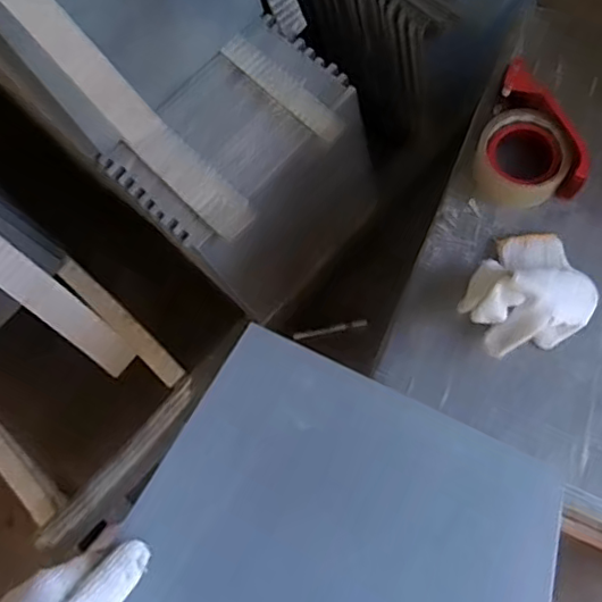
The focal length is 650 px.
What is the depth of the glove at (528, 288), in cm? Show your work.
Edge pixels: (486, 351), (590, 278)
True span ≈ 11.8 cm
Span in the image = √((590 − 486)² + (351 − 278)²) = 127 px
Depth = focal length × true span ÷ span in the image = 650 × 11.8 ÷ 127 = 60.4 cm
